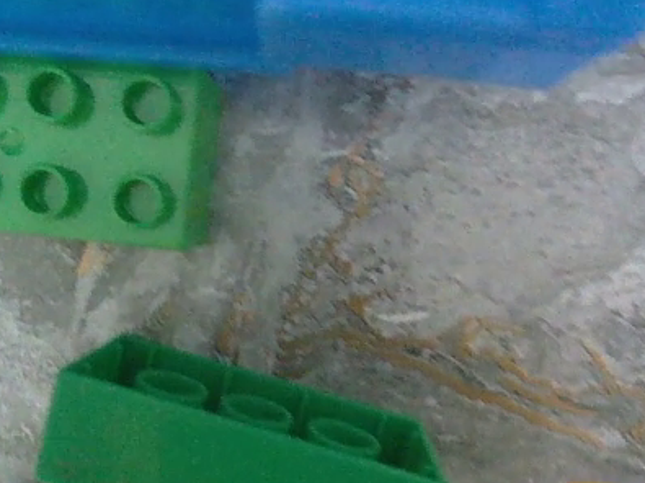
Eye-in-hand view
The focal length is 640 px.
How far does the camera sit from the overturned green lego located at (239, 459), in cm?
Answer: 9.6
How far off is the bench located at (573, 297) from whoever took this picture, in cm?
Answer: 12.6
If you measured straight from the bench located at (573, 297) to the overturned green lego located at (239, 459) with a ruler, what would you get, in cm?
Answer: 7.2
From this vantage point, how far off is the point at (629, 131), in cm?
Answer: 12.5
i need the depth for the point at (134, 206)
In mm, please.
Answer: 108
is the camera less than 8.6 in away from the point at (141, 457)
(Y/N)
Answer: Y
